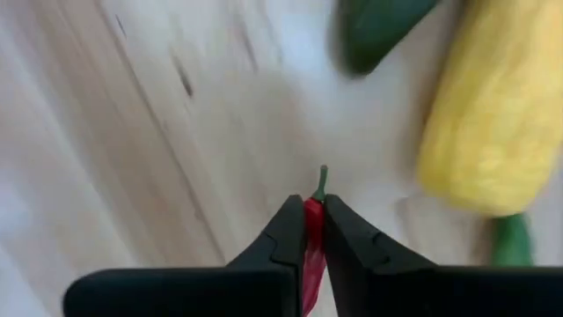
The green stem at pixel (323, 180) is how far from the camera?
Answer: 11.6 centimetres.
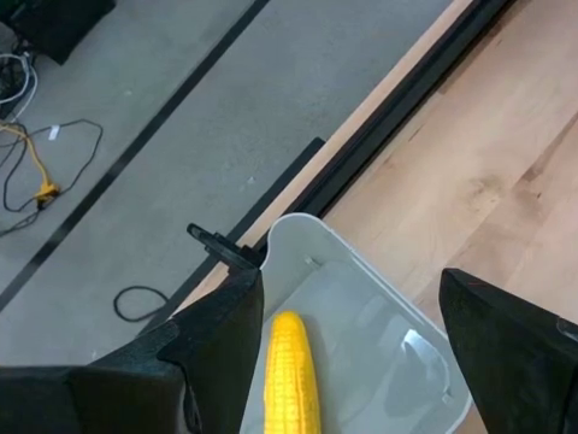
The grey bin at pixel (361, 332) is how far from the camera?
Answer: 27.0 centimetres.
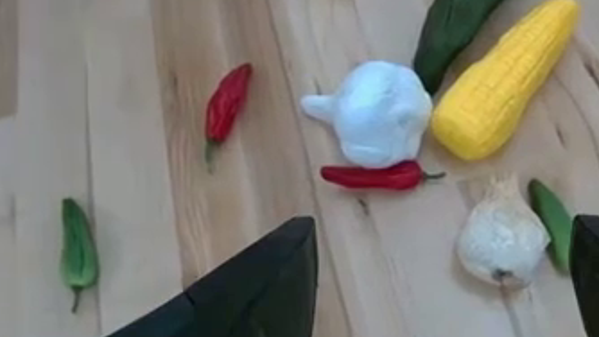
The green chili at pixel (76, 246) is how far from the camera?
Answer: 32.8 centimetres.
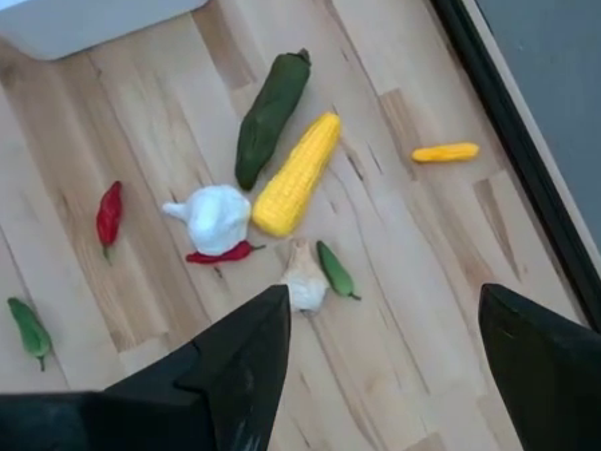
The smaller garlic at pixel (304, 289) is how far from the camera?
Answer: 35.6 centimetres.
